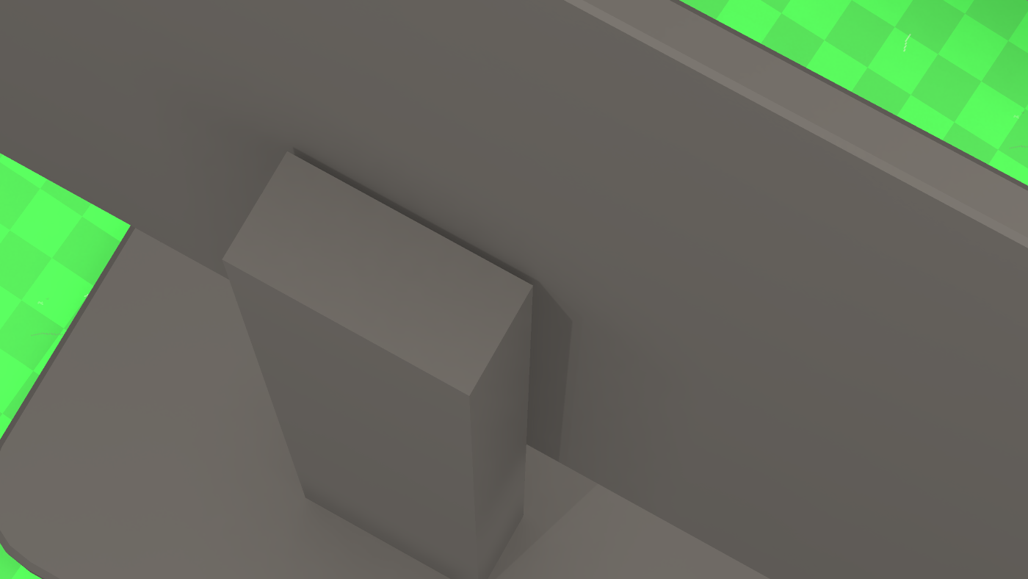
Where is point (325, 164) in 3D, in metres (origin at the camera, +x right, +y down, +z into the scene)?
(-0.037, -0.024, 0.620)

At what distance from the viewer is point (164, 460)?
880 millimetres

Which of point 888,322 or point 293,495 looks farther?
point 293,495

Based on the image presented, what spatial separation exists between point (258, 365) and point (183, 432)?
28 millimetres

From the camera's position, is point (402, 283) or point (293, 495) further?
point (293, 495)

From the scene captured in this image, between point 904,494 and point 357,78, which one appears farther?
point 904,494

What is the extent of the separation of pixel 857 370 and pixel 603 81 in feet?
0.327

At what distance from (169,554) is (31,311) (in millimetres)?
83

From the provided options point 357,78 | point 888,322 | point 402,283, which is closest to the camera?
point 888,322

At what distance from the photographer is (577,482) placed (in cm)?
87.9

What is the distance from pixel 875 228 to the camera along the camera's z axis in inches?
18.48

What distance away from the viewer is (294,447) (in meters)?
0.798

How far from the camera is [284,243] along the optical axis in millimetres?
616

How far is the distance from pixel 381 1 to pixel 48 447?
40.8 cm

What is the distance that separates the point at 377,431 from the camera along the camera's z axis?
70.7 cm

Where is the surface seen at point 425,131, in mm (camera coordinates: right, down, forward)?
(-16, -28, 557)

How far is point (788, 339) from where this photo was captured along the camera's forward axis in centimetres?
55.5

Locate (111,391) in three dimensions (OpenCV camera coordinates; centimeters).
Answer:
(-11.2, 2.8, 88.4)

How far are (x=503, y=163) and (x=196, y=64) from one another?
81 millimetres

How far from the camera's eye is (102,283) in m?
0.891

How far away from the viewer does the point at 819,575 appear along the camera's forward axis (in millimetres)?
738

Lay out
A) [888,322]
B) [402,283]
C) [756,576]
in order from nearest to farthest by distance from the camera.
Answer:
[888,322] < [402,283] < [756,576]

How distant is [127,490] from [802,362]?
0.353 m
